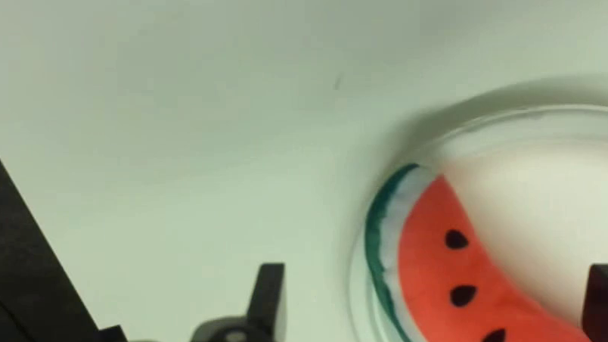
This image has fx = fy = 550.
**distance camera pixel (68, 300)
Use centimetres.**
151.2 centimetres

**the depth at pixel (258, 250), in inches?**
11.3 inches

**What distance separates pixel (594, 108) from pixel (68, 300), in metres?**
1.547 metres

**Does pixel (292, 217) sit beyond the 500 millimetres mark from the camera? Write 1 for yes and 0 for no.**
0

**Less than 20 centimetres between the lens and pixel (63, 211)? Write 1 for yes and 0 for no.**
0

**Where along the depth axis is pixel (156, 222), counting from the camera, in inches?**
11.8 inches

